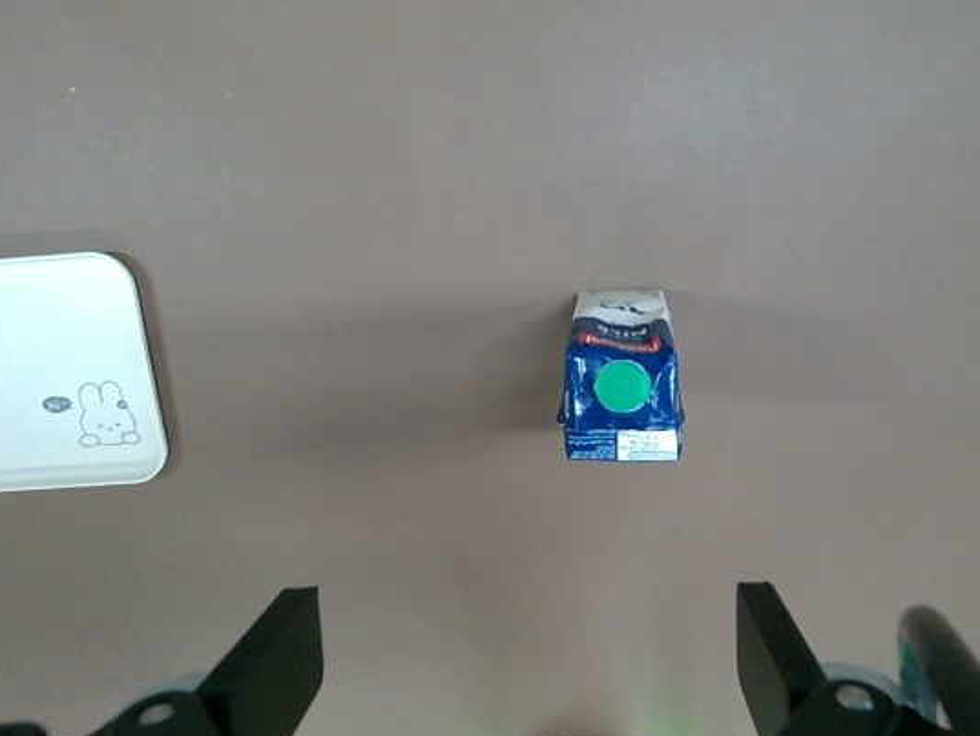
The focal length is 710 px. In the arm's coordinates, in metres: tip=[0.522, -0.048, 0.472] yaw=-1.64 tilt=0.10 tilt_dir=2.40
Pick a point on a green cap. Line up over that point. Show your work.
Green cap: at (621, 382)
Going straight down, the gripper lands at: (582, 342)
Gap right in the picture ≈ 0.024 m
Gap up in the picture ≈ -0.020 m
Picture right, in the arm's axes = (cos(yaw), sin(yaw)) = (cos(-1.64), sin(-1.64)) = (-0.069, -0.998)
Picture up, in the arm's axes = (-sin(yaw), cos(yaw)) = (0.998, -0.069)
Move = gap right × picture right + gap up × picture up = 0.024 × (-0.069, -0.998) + (-0.020) × (0.998, -0.069) = (-0.022, -0.023) m
Target = tip + move = (0.522, -0.048) + (-0.022, -0.023) = (0.500, -0.071) m
Length of the move = √((-0.022)² + (-0.023)²) = 0.032 m
Lined up before moving (within 0.02 m)? 0.032 ≥ 0.02, so no
